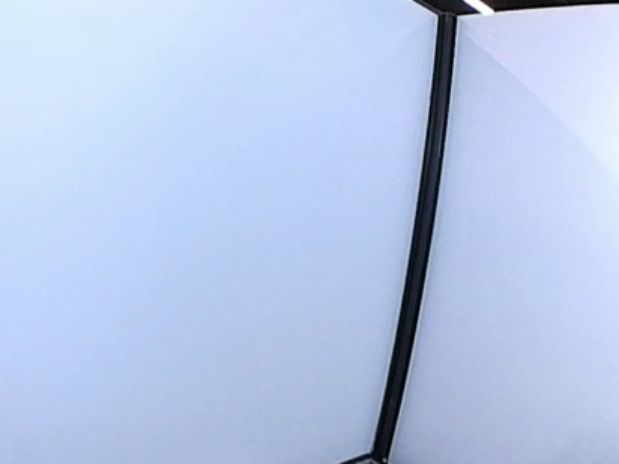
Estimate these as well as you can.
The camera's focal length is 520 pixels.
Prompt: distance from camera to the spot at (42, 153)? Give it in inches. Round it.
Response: Looks like 22 inches.

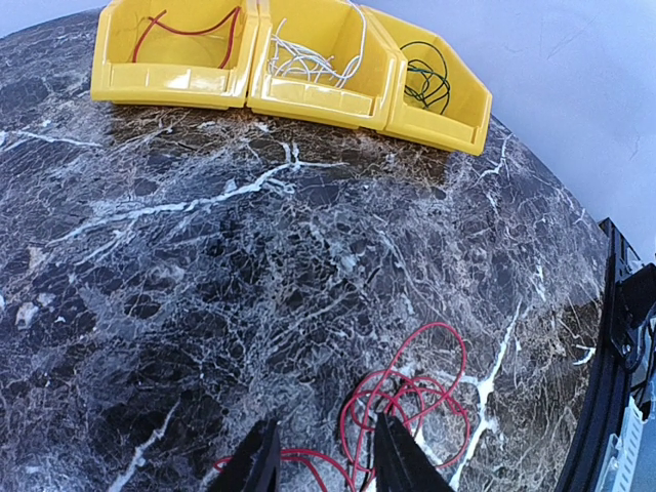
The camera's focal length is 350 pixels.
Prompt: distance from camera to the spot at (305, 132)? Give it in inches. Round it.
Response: Looks like 12 inches.

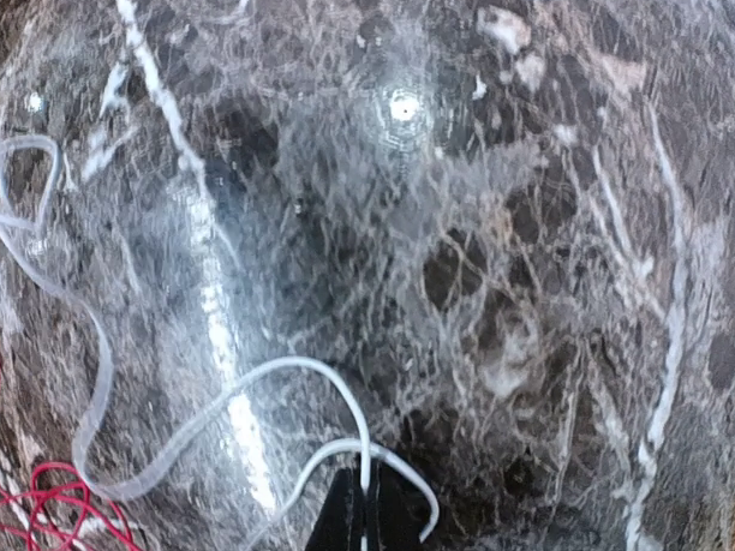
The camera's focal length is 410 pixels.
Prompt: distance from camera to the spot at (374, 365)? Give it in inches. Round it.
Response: Looks like 4 inches.

